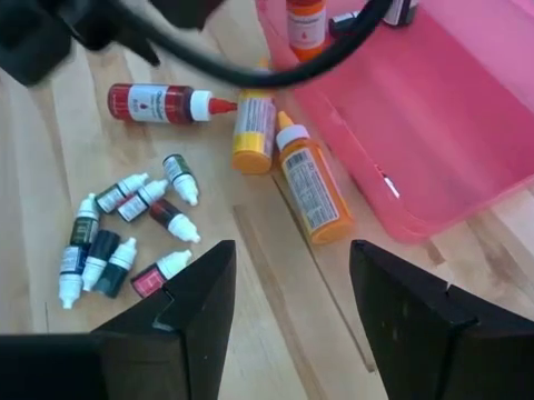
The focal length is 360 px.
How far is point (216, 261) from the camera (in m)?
0.09
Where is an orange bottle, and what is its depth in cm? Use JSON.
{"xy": [328, 221], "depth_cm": 25.3}
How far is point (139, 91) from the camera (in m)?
0.33
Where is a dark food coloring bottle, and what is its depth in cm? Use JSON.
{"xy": [165, 212], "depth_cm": 29.2}
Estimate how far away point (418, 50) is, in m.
0.35
